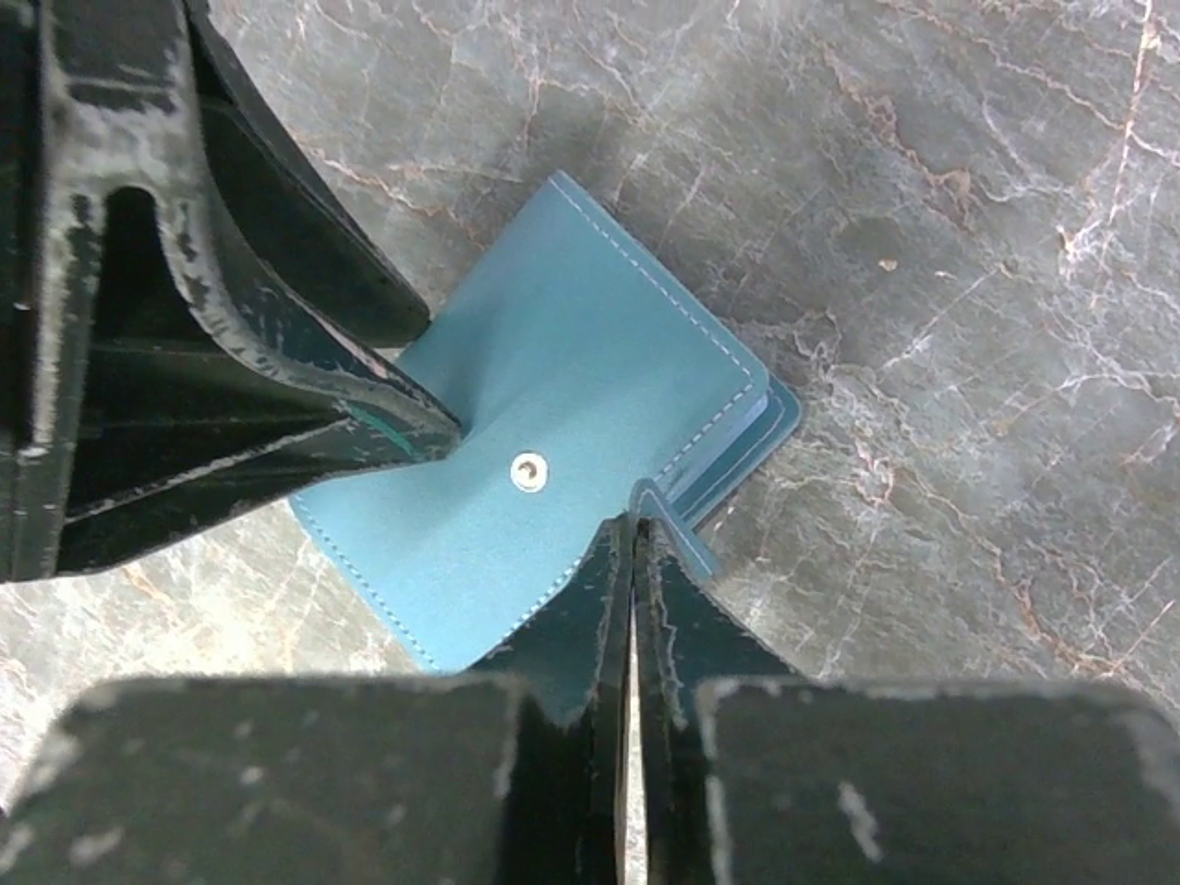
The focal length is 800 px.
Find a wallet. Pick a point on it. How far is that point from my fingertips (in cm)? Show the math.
Where the fingertips would meet: at (634, 535), depth ≈ 15.0 cm
Wallet: at (616, 404), depth ≈ 16.9 cm
Forward = object depth - fingertip depth = 16.9 - 15.0 = 1.9 cm
Right of the fingertips ≈ -0.4 cm
Down from the fingertips ≈ -2.5 cm
Straight-line distance = √(forward² + right² + down²) = √(1.9² + (-0.4)² + (-2.5)²) = 3.2 cm
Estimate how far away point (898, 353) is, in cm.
18.1
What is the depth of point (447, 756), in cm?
3.2
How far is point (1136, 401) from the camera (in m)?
0.17
